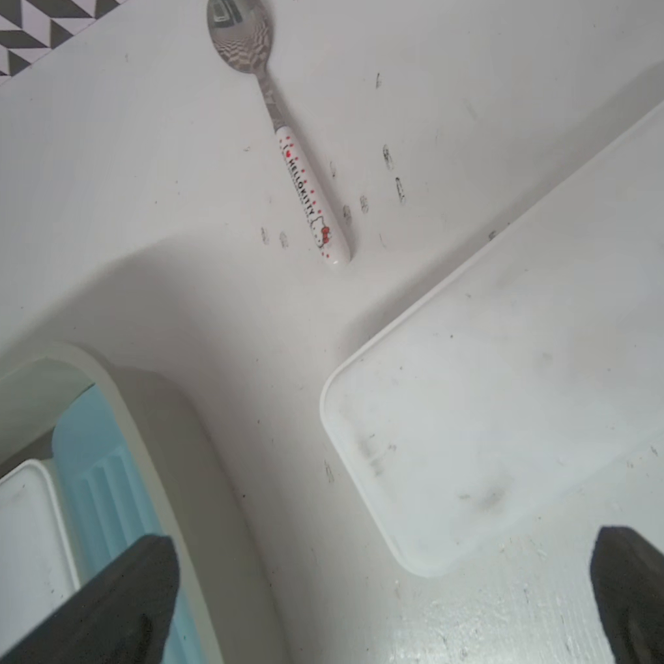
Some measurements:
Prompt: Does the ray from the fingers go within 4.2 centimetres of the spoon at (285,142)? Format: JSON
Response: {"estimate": false}

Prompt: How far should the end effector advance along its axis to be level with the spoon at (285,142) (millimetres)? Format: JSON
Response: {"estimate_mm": 189}

